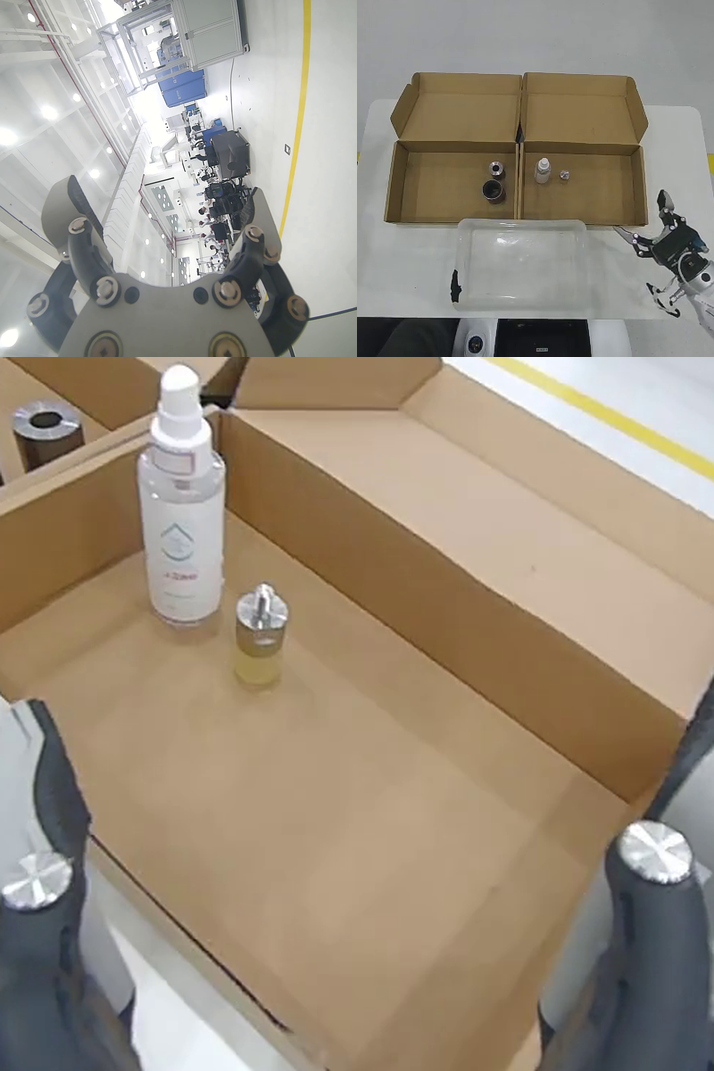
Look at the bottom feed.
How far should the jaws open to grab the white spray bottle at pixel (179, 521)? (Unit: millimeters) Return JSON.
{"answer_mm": 39}
